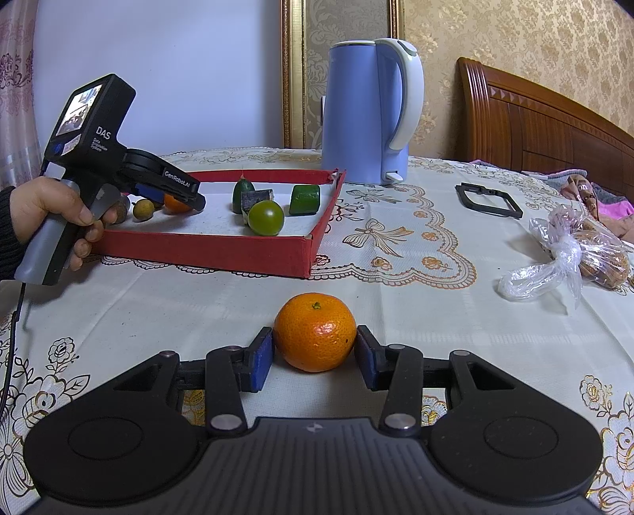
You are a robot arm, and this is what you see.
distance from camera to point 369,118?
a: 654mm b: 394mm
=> b
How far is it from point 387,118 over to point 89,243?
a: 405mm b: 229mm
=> a
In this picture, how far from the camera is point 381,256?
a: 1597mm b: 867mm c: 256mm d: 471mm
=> c
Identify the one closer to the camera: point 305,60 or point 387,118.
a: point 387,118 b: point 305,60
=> a
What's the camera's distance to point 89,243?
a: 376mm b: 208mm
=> b
